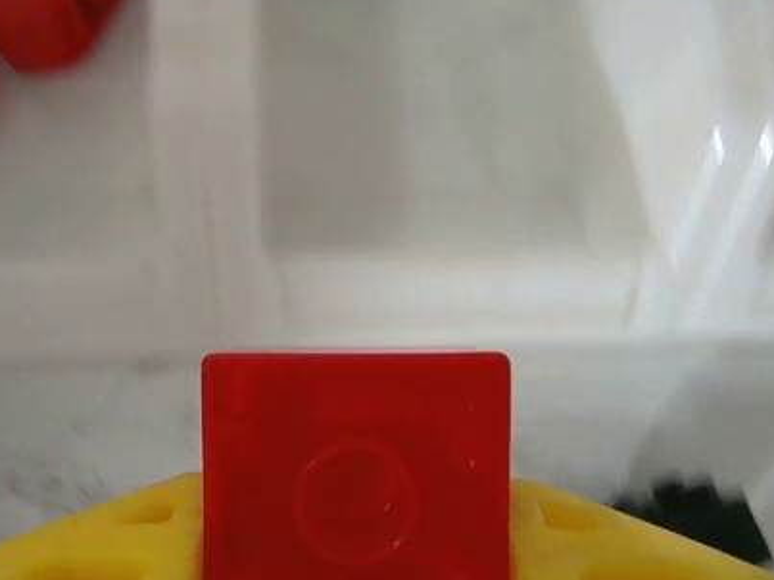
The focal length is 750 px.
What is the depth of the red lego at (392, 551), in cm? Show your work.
Physical size ≈ 3.1 cm
Opposite edges: (204, 551), (507, 551)
Size in the image = 507 - 204 = 303 px
Distance = focal length × physical size / size in the image = 750 × 3.1 / 303 = 7.7 cm
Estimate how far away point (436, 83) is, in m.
0.242
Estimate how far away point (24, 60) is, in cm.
22.3
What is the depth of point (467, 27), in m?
0.247
